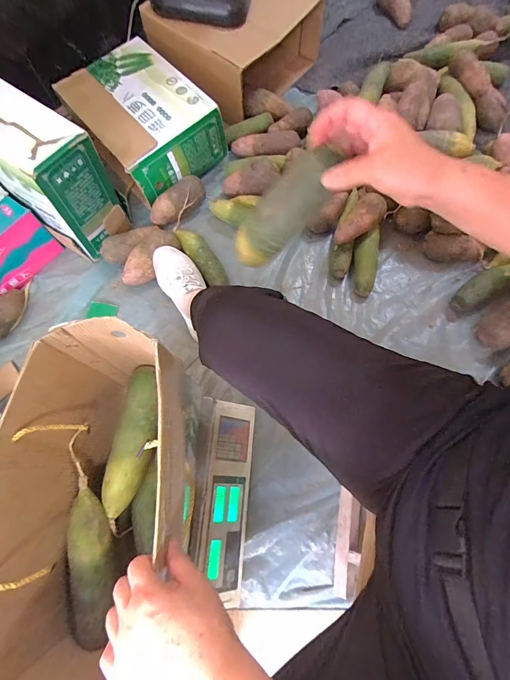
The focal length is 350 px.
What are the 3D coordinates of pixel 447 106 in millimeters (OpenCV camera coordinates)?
(462, -560, 834)

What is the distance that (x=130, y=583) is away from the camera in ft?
0.997

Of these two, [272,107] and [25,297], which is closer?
[25,297]

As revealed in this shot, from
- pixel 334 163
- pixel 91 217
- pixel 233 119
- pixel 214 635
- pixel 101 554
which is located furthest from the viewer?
pixel 233 119

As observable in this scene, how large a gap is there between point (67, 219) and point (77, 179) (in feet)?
0.277

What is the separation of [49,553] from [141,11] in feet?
4.082

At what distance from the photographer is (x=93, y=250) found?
82.6 cm

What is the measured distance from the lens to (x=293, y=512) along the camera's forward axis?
2.169ft

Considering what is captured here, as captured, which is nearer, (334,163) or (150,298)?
(334,163)

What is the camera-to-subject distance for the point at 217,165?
955 millimetres

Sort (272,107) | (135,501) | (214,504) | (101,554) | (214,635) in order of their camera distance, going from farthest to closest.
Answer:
1. (272,107)
2. (214,504)
3. (135,501)
4. (101,554)
5. (214,635)

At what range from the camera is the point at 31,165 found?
24.51 inches

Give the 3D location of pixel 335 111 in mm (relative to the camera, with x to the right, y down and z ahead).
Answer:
(79, -225, 343)

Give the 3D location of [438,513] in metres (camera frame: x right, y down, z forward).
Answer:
(0.157, 0.149, 0.298)

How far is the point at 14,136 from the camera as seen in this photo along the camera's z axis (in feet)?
2.120

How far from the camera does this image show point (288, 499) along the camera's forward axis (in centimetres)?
67.1

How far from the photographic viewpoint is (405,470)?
0.368 m

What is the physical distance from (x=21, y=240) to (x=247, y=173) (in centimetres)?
53.4

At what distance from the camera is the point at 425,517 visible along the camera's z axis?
1.003ft

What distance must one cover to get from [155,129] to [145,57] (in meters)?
0.242

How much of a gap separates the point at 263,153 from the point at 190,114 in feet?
0.727

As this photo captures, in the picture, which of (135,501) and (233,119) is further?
(233,119)

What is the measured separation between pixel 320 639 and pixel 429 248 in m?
0.784
